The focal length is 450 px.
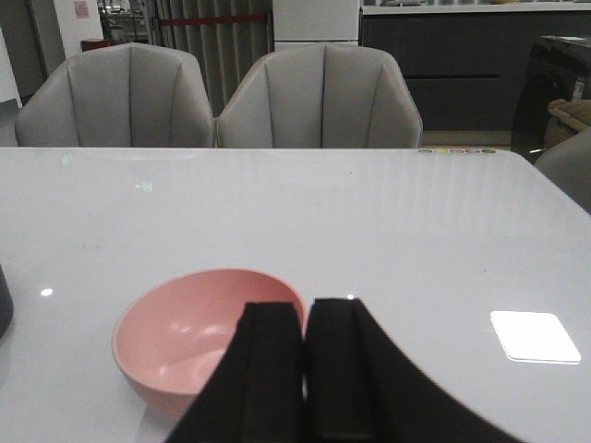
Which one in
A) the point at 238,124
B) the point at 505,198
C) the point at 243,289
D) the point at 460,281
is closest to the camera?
the point at 243,289

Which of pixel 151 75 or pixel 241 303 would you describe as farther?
pixel 151 75

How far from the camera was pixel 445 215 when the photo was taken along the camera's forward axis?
0.603 metres

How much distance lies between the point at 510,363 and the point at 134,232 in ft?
1.449

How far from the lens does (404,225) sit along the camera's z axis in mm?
578

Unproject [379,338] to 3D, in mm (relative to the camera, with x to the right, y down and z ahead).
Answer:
(17, 26, 92)

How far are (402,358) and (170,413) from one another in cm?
24.1

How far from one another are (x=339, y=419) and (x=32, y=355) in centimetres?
38.5

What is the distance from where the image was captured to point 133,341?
0.343 m

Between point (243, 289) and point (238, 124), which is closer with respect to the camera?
point (243, 289)

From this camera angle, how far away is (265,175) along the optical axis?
2.472 feet

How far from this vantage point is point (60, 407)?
0.330 m

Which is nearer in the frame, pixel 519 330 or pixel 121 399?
pixel 121 399

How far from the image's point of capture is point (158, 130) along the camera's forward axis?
117.2cm

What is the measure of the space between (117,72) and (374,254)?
947 millimetres

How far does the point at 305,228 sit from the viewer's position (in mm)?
579

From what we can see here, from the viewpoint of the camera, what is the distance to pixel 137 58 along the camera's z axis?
1179mm

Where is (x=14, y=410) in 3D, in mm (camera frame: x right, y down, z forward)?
(-200, 143, 329)

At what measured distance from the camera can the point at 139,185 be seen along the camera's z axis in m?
0.724

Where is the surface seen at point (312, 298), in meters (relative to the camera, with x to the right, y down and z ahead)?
(0.019, 0.085, 0.442)

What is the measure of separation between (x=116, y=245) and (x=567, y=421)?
0.474 m

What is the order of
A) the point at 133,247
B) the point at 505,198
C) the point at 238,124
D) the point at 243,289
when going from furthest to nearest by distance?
1. the point at 238,124
2. the point at 505,198
3. the point at 133,247
4. the point at 243,289

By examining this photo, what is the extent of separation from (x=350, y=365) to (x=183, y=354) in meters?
0.299
